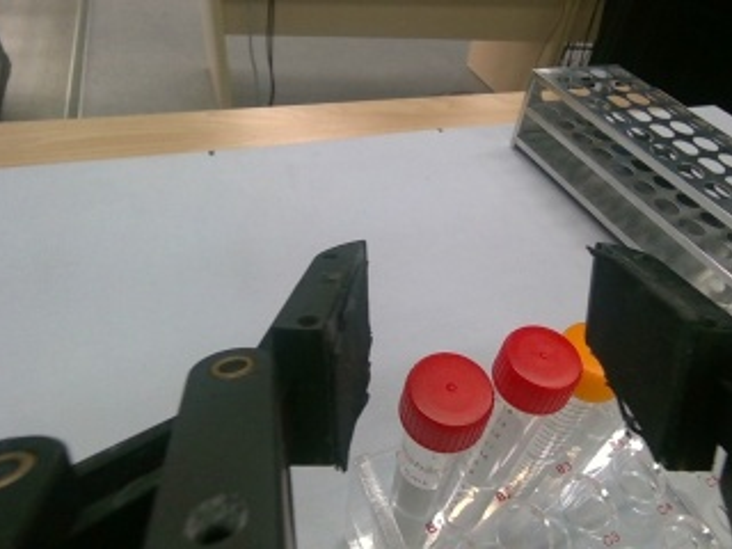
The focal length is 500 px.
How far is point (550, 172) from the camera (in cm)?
41.9
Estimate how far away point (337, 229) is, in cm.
33.9
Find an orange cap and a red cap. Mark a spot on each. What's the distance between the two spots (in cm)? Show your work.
Orange cap: pixel (593, 392), depth: about 13.3 cm
Red cap: pixel (449, 394), depth: about 11.1 cm
Gap across the image: about 4.0 cm
Depth gap = 13.3 - 11.1 = 2.2 cm
Straight-line distance = sqrt(gap across the image^2 + depth gap^2) = sqrt(4.0^2 + 2.2^2) = 4.6 cm
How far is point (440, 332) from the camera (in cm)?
28.9
